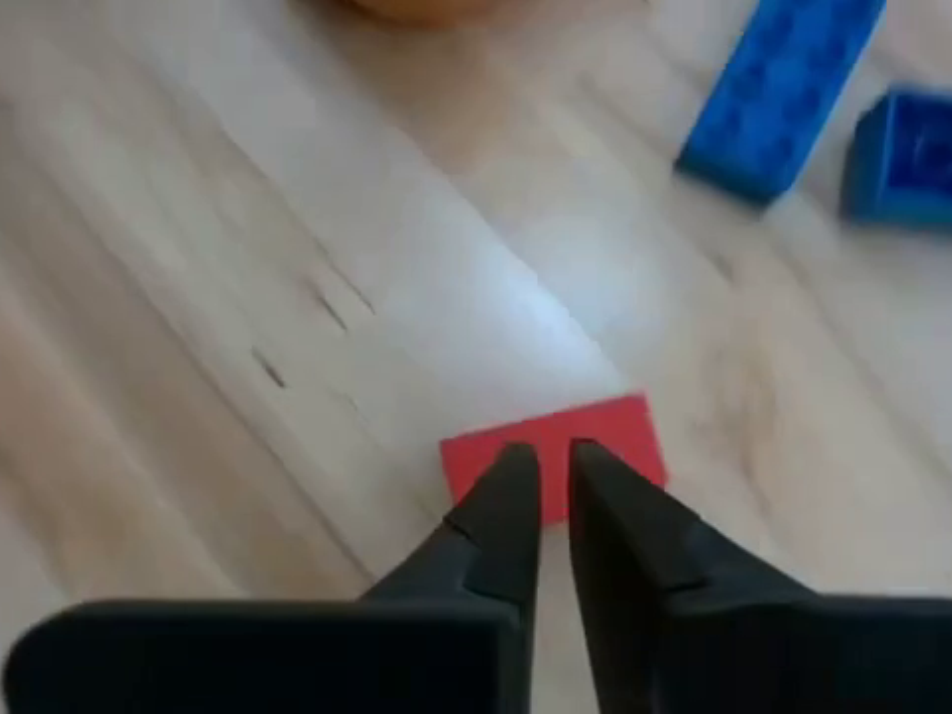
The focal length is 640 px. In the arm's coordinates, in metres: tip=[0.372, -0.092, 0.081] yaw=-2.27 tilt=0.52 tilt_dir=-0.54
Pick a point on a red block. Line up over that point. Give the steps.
Red block: pixel (613, 423)
Going straight down, the gripper lands at: (541, 464)
Error right in the image ≈ 0.020 m
Error up in the image ≈ 0.012 m
Image right, in the arm's axes = (cos(yaw), sin(yaw)) = (cos(-2.27), sin(-2.27)) = (-0.644, -0.765)
Image up, in the arm's axes = (-sin(yaw), cos(yaw)) = (0.765, -0.644)
Move = error right * image right + error up * image up = 0.020 * (-0.644, -0.765) + 0.012 * (0.765, -0.644) = (-0.004, -0.023) m
New position = tip + move = (0.372, -0.092) + (-0.004, -0.023) = (0.368, -0.115) m
Distance to move = sqrt((-0.004)^2 + (-0.023)^2) = 0.023 m
Lined up before moving (within 0.02 m)? 0.023 >= 0.02, so no
